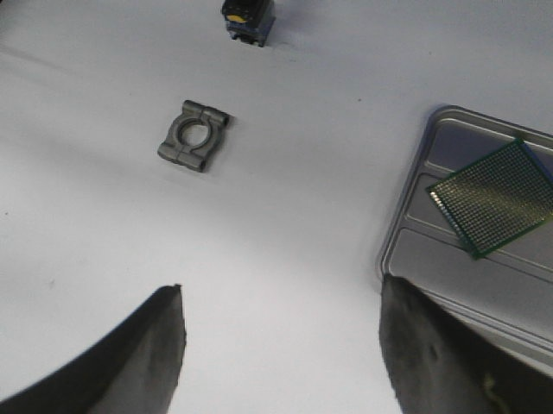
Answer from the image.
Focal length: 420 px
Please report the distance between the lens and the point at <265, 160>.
33.4 cm.
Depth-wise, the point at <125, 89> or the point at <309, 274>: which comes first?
The point at <309, 274>.
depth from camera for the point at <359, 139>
33.0 cm.
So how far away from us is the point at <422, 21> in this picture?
35.4 cm.
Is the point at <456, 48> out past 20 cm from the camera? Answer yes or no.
Yes.
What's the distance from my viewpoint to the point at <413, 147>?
32.3 cm.
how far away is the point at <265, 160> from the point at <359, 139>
7.4 cm.
